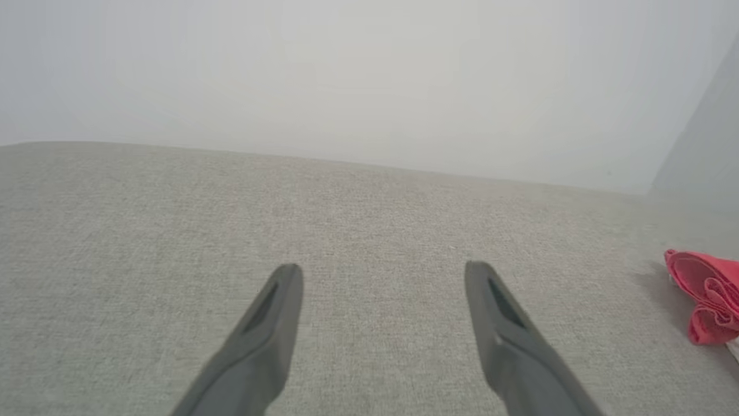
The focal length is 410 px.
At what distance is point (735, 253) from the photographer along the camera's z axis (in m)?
0.37

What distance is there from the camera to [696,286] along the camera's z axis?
266 millimetres

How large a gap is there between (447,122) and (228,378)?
0.62 meters

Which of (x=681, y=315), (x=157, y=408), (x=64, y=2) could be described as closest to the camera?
(x=157, y=408)

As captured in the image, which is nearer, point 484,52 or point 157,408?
point 157,408

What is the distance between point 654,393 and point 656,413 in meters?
0.01

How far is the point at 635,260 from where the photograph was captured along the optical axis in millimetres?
331

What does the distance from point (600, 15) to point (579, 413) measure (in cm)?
68.5

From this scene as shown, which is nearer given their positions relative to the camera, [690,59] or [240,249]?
[240,249]

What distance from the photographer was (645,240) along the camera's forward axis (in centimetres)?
36.7

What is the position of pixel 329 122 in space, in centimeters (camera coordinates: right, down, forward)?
(-6.0, -13.0, 63.9)

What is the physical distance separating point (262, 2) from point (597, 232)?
19.41 inches

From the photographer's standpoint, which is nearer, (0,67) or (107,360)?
(107,360)

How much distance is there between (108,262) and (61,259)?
29 mm

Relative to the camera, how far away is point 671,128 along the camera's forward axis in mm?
686

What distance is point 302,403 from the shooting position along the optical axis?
19.3 cm

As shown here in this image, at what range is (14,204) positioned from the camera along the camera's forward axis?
312 millimetres

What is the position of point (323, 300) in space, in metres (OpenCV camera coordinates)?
(-0.028, 0.057, 0.249)

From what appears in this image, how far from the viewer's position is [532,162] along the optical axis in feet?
2.29

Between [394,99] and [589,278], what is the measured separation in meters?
0.42

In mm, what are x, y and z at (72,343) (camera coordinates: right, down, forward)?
(-152, 69, 208)

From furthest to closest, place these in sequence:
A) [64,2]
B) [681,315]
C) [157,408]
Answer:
[64,2], [681,315], [157,408]

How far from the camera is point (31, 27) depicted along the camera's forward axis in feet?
1.79
